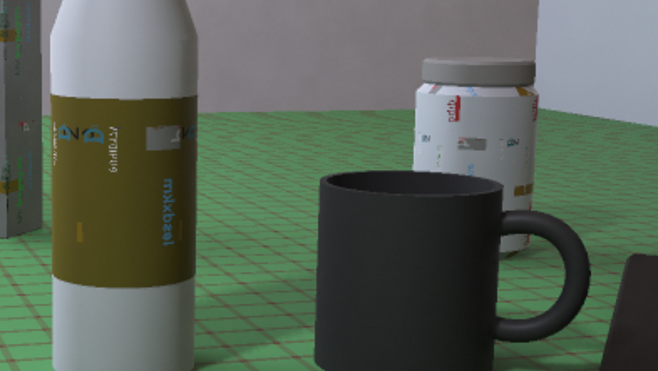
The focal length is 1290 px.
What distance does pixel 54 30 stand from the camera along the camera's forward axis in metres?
0.506

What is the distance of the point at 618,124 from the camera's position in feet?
5.558

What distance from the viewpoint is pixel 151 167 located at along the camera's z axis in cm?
50.0

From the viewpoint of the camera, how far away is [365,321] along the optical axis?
0.523 m

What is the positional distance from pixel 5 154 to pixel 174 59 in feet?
1.083

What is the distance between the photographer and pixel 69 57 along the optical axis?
49.6 centimetres

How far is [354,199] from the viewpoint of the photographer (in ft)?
1.706

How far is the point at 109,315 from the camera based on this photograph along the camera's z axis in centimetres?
50.5

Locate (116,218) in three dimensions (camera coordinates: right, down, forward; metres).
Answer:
(-0.083, 0.013, 0.499)

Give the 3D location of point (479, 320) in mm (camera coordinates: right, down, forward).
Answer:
(61, 55, 532)

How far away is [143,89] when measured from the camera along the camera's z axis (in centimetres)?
49.4
